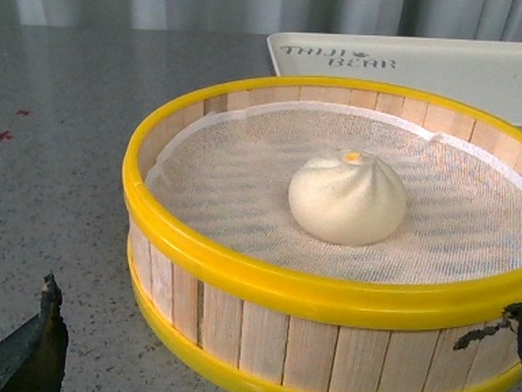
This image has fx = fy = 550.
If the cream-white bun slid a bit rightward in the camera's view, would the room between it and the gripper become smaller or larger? Larger
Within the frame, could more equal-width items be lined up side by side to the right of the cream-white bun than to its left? No
